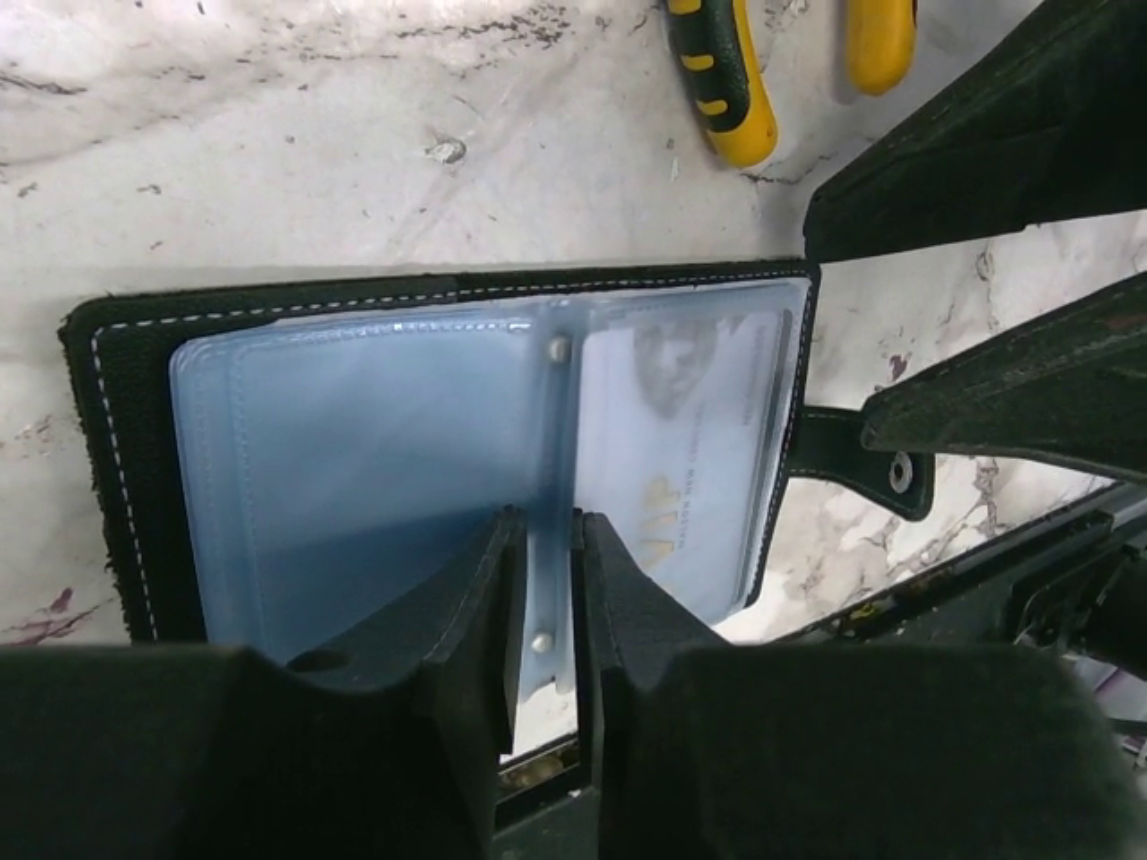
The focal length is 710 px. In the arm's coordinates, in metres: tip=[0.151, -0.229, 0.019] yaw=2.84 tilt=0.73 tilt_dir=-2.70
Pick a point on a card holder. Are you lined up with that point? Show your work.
Card holder: pixel (359, 448)
Where the gripper would land, going straight down: (545, 525)
Error right in the image: about -0.037 m
Error up in the image: about 0.027 m
Image right, in the arm's axes = (cos(yaw), sin(yaw)) = (cos(2.84), sin(2.84)) = (-0.955, 0.297)
Image up, in the arm's axes = (-sin(yaw), cos(yaw)) = (-0.297, -0.955)
Move = error right * image right + error up * image up = -0.037 * (-0.955, 0.297) + 0.027 * (-0.297, -0.955) = (0.027, -0.037) m
Goal = tip + move = (0.151, -0.229) + (0.027, -0.037) = (0.178, -0.266) m
Length of the move = sqrt(0.027^2 + (-0.037)^2) = 0.046 m
Lined up (within 0.02 m)? 0.046 >= 0.02, so no
